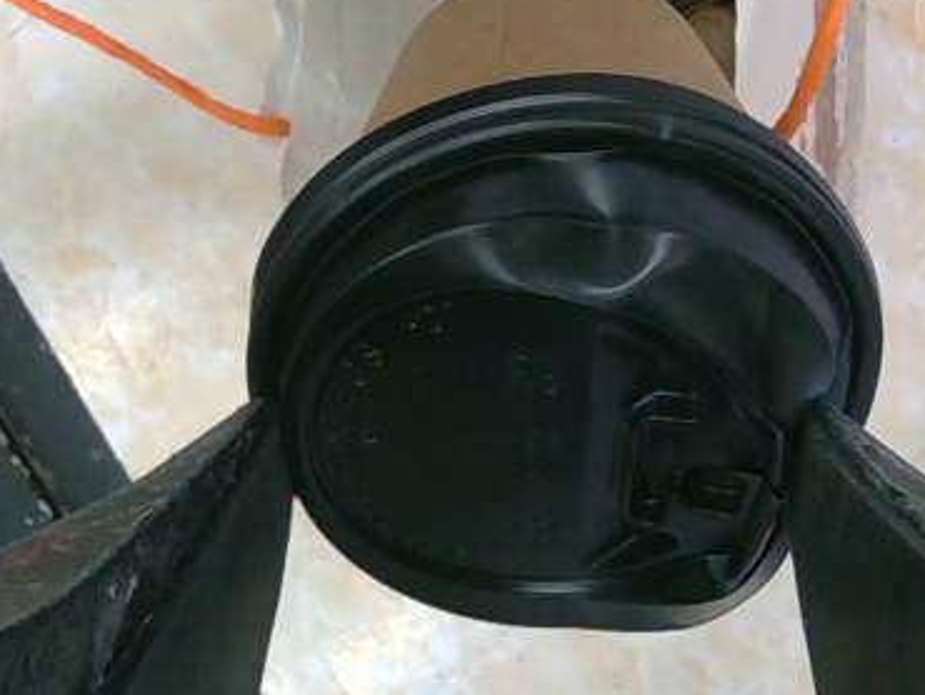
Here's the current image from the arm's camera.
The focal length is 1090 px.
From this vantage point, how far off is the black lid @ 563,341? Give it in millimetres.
131 millimetres.

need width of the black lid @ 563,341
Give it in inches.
3.3 inches.

